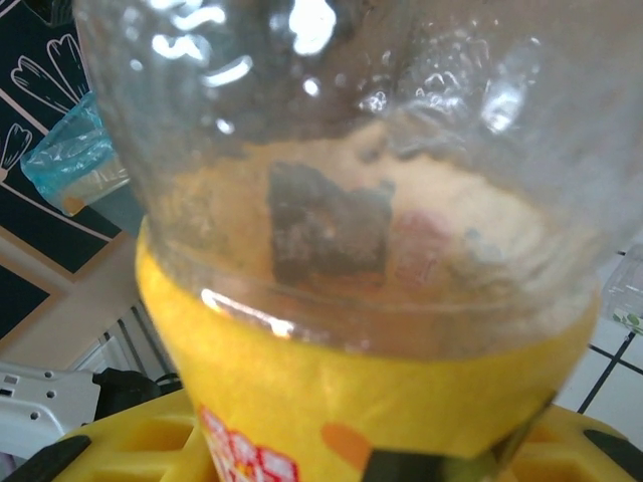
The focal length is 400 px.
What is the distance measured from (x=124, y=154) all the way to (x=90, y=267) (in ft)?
1.23

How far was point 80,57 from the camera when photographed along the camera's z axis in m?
0.51

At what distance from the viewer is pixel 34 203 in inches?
21.13

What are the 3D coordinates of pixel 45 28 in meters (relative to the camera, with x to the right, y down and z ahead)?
(-0.336, -0.264, 0.480)

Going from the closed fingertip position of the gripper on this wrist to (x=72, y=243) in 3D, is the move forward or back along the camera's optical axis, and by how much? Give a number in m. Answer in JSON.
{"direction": "forward", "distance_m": 0.491}

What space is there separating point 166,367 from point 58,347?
0.715 feet

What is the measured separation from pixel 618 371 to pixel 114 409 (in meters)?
0.42

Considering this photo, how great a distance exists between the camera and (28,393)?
300 millimetres

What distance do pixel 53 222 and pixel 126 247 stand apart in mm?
106

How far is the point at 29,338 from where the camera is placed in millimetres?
594

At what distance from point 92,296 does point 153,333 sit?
12.2 centimetres

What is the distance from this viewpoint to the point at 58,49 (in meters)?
0.49

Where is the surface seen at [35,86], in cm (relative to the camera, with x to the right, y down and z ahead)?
(-35.9, -19.9, 49.4)

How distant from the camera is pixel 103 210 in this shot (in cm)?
40.3

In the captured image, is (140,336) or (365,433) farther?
(140,336)

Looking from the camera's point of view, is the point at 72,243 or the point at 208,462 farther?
the point at 72,243

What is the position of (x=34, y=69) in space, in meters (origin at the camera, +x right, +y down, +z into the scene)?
(-0.355, -0.217, 0.487)

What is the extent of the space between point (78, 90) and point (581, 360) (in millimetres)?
648

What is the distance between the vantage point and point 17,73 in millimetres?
479

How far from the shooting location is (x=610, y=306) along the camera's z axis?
0.35 meters

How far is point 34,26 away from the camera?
1.551 ft

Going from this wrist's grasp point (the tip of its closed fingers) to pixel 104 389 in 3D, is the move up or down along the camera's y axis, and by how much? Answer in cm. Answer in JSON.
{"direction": "down", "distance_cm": 9.2}

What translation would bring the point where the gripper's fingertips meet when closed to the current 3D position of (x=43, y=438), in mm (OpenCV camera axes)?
(-213, 112, 205)

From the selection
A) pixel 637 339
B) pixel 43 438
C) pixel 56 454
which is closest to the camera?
pixel 56 454

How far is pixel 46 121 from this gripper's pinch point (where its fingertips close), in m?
0.59

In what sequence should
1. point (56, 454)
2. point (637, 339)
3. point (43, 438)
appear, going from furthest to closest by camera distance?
point (637, 339)
point (43, 438)
point (56, 454)

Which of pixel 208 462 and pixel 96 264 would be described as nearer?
pixel 208 462
